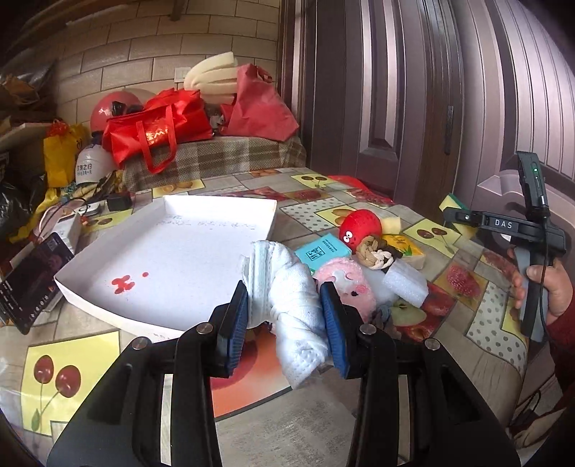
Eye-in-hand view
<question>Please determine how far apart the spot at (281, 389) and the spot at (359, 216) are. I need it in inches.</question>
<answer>9.5in</answer>
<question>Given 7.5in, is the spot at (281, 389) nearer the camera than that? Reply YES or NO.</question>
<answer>YES</answer>
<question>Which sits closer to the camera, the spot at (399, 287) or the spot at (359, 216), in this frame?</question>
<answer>the spot at (399, 287)</answer>
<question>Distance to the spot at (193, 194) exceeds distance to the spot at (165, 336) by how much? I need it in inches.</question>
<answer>16.2in</answer>
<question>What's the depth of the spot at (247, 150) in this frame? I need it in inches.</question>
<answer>31.1in</answer>
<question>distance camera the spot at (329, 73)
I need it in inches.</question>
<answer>30.7in</answer>
